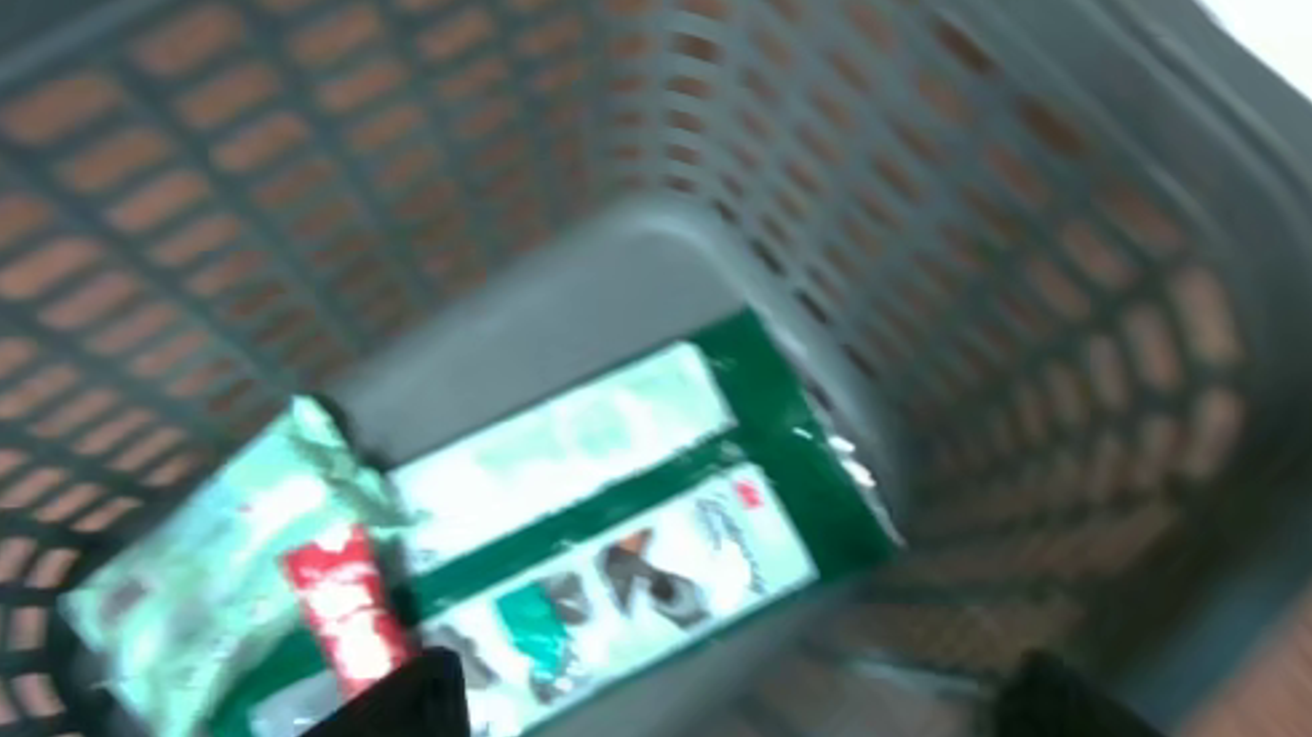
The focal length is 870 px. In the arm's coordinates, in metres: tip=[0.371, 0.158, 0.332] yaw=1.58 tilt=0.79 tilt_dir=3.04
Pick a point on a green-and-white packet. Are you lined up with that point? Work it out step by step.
Green-and-white packet: at (618, 524)
Spot straight below the gripper: (643, 689)
Error right in the image ≈ -0.014 m
Error up in the image ≈ 0.071 m
Image right, in the arm's axes = (cos(yaw), sin(yaw)) = (cos(1.58), sin(1.58)) = (-0.009, 1.000)
Image up, in the arm's axes = (-sin(yaw), cos(yaw)) = (-1.000, -0.009)
Move = error right × image right + error up × image up = -0.014 × (-0.009, 1.000) + 0.071 × (-1.000, -0.009) = (-0.071, -0.015) m
Target = tip + move = (0.371, 0.158) + (-0.071, -0.015) = (0.300, 0.143) m
Distance to move = √((-0.071)² + (-0.015)²) = 0.073 m
Lined up (within 0.02 m)? 0.073 ≥ 0.02, so no
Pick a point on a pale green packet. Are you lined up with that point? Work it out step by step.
Pale green packet: at (201, 588)
Spot straight below the gripper: (643, 689)
Error right in the image ≈ -0.184 m
Error up in the image ≈ 0.036 m
Image right, in the arm's axes = (cos(yaw), sin(yaw)) = (cos(1.58), sin(1.58)) = (-0.009, 1.000)
Image up, in the arm's axes = (-sin(yaw), cos(yaw)) = (-1.000, -0.009)
Move = error right × image right + error up × image up = -0.184 × (-0.009, 1.000) + 0.036 × (-1.000, -0.009) = (-0.034, -0.184) m
Target = tip + move = (0.371, 0.158) + (-0.034, -0.184) = (0.337, -0.026) m
Distance to move = √((-0.034)² + (-0.184)²) = 0.187 m
Lined up (within 0.02 m)? 0.187 ≥ 0.02, so no
